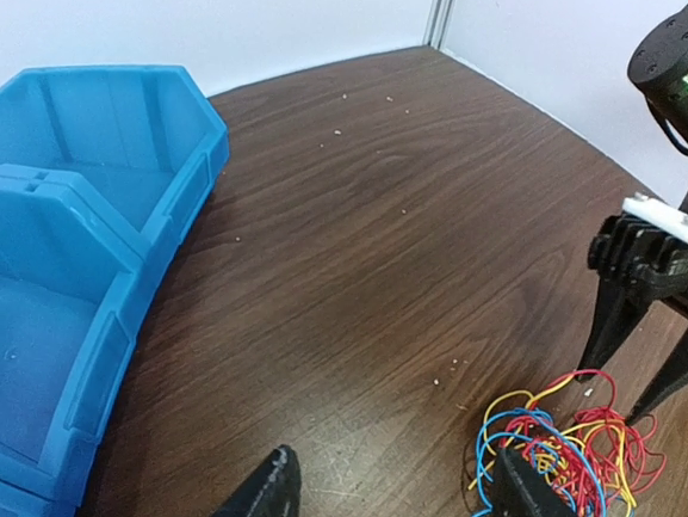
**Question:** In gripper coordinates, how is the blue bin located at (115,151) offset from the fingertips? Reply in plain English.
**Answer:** Head 278 mm left, 51 mm up and 273 mm forward.

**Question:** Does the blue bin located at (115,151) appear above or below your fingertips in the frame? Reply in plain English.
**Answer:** The blue bin located at (115,151) appears above the fingertips in the frame.

